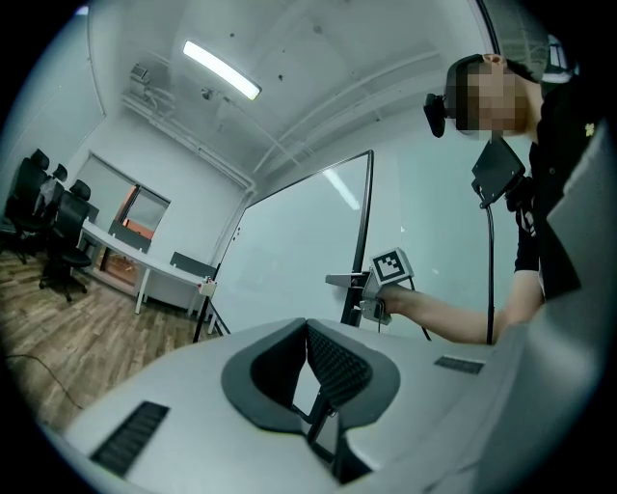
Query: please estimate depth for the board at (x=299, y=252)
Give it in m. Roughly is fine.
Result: Roughly 0.51m.
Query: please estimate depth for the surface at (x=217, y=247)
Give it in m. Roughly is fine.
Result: Roughly 2.42m.
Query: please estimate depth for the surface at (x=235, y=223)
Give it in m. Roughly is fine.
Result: Roughly 2.69m.
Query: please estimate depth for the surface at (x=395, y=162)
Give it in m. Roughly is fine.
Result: Roughly 1.08m.
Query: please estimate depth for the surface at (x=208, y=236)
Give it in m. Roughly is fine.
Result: Roughly 2.36m.
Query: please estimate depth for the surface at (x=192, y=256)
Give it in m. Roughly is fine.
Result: Roughly 2.14m.
